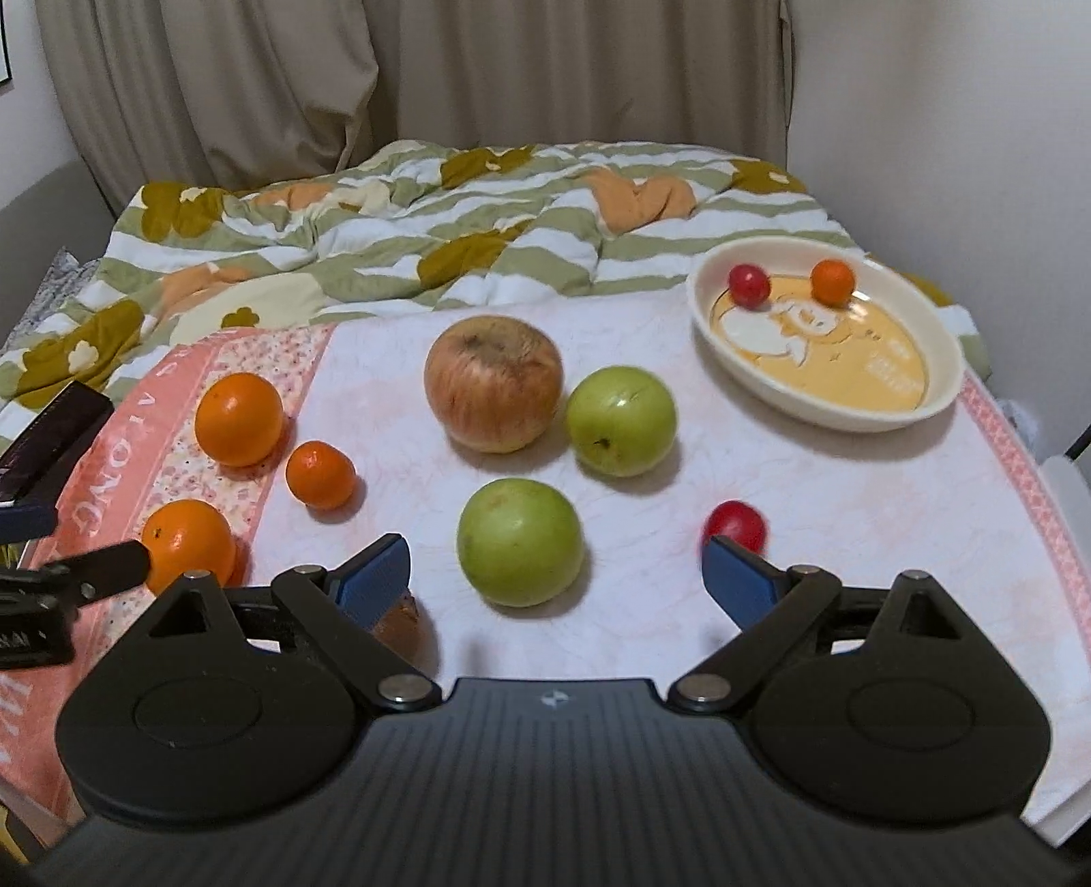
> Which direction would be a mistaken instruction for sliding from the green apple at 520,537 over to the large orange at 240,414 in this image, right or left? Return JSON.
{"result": "right"}
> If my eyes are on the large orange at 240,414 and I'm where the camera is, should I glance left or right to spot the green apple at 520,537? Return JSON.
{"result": "right"}
